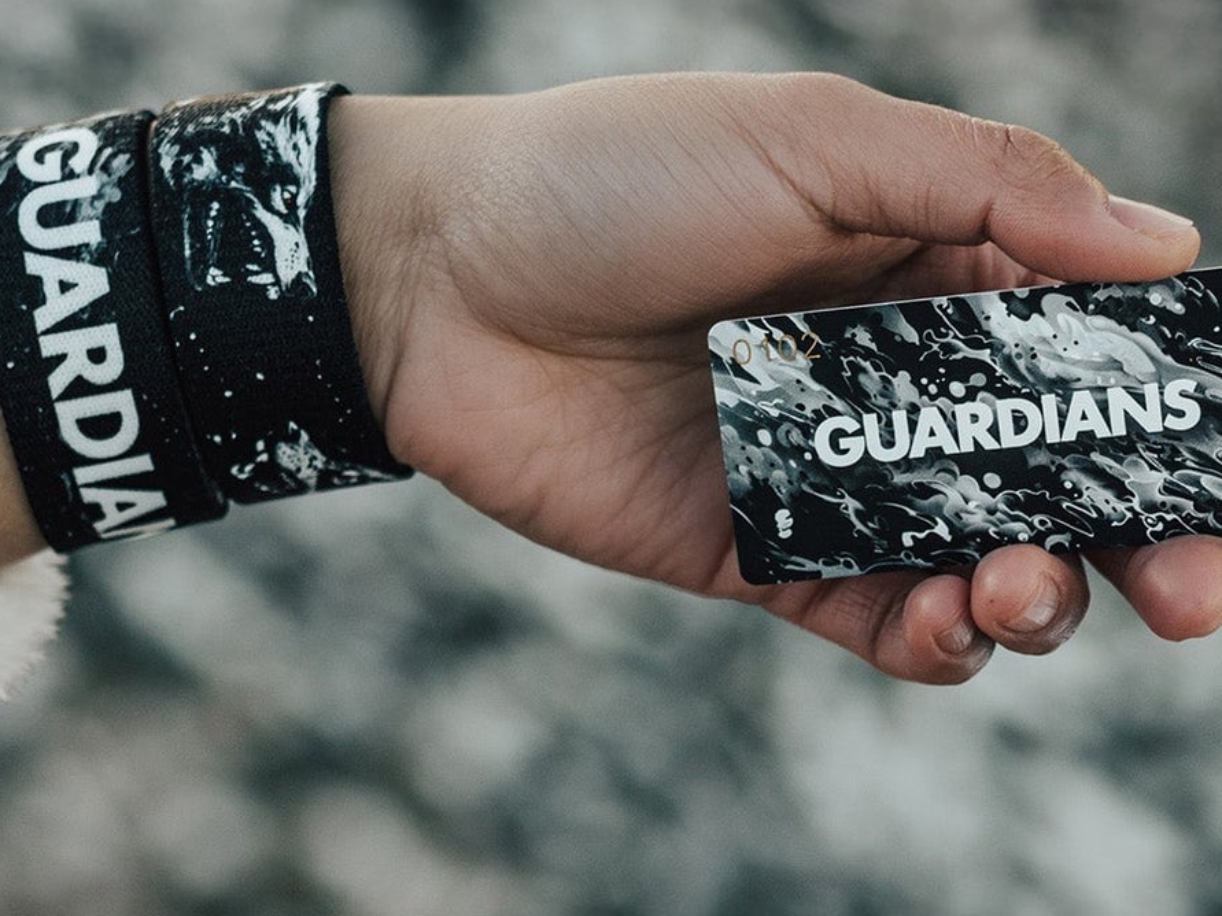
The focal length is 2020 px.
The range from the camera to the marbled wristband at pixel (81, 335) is 29.0 cm.
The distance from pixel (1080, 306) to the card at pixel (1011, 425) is 2.0 cm.
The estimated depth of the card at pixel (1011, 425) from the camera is 29.1 cm.
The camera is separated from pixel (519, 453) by 32.3 cm.
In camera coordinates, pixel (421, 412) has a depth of 31.4 cm.
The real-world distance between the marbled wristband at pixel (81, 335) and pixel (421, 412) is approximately 5.3 cm.
